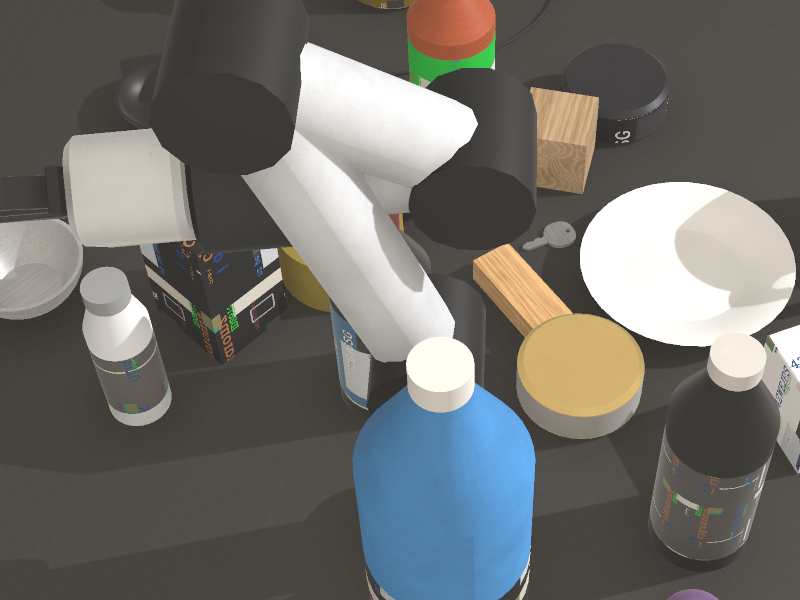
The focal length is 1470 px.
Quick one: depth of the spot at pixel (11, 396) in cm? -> Close to 102.5 cm.
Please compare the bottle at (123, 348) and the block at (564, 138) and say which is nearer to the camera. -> The bottle is the nearer one.
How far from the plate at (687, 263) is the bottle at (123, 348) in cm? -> Estimated: 41.2 cm.
